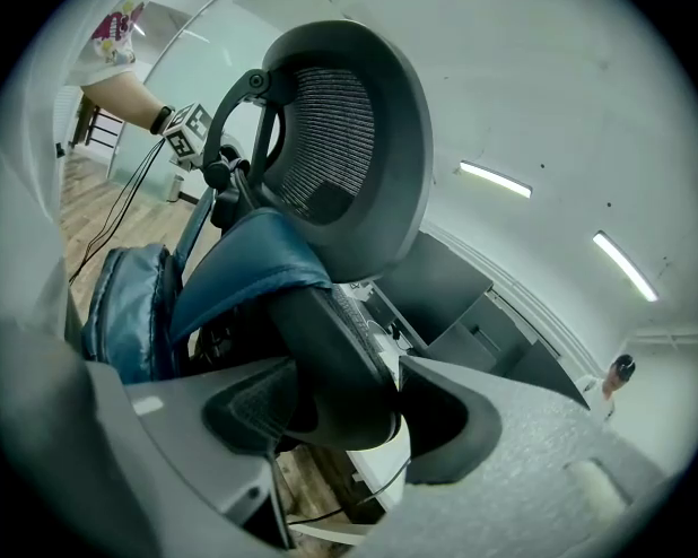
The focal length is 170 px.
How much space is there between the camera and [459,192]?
2.980 meters

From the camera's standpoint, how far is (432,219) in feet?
10.513

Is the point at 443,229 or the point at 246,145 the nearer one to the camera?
the point at 246,145

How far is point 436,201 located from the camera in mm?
3272

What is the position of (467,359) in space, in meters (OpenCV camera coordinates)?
(0.487, 0.336, 0.591)

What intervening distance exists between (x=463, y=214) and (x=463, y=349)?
3.184 metres

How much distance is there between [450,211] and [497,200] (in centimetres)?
93.2

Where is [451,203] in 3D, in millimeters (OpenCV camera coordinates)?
(2090, -1524, 3018)

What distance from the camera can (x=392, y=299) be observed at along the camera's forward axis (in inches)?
25.03

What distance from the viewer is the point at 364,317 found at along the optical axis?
0.694m

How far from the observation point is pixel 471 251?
2.579 m

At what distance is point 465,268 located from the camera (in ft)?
1.692

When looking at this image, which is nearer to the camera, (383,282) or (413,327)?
(413,327)

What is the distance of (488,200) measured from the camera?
2.480 metres

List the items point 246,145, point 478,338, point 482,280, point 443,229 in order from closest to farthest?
point 482,280, point 478,338, point 246,145, point 443,229

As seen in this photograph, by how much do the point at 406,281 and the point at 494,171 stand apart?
241.2cm

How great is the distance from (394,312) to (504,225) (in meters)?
3.231
